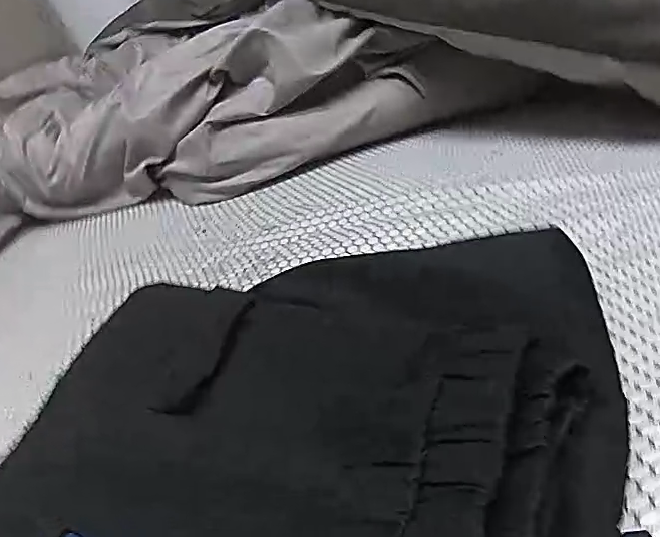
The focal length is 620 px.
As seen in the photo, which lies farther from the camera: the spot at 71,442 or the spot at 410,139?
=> spot at 410,139
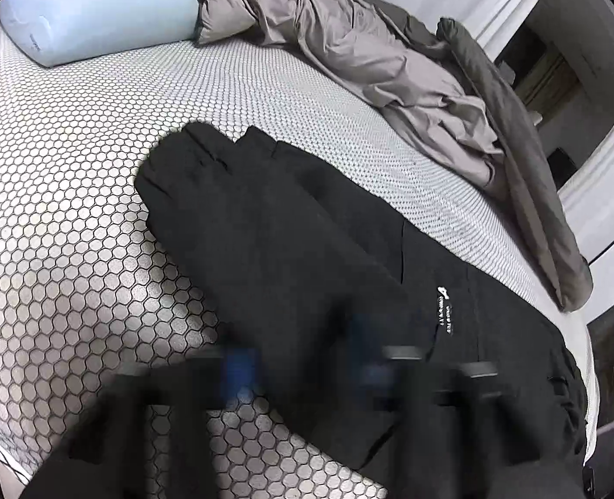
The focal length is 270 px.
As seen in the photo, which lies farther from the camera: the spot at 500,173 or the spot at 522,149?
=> spot at 500,173
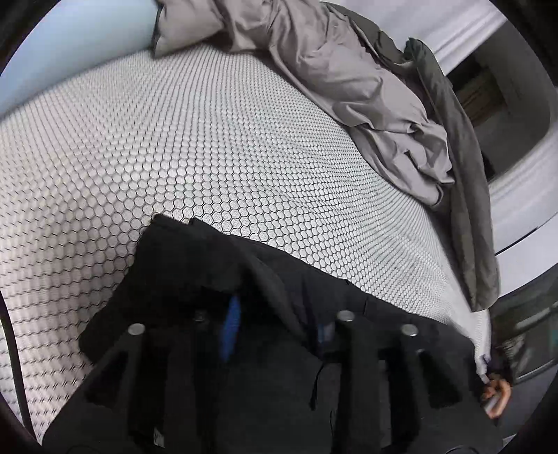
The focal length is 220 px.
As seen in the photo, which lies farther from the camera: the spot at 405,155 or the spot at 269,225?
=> spot at 405,155
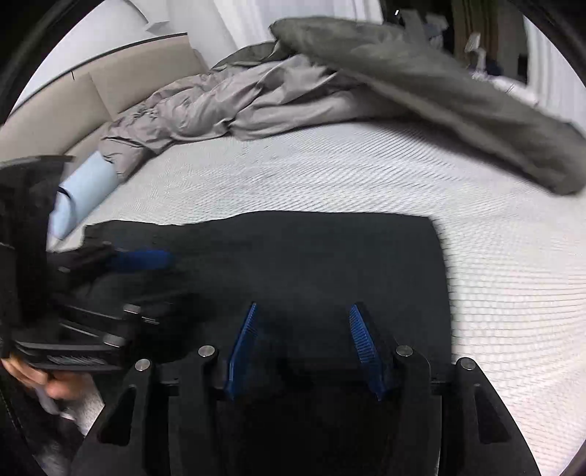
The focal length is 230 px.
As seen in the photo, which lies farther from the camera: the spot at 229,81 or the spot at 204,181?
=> spot at 229,81
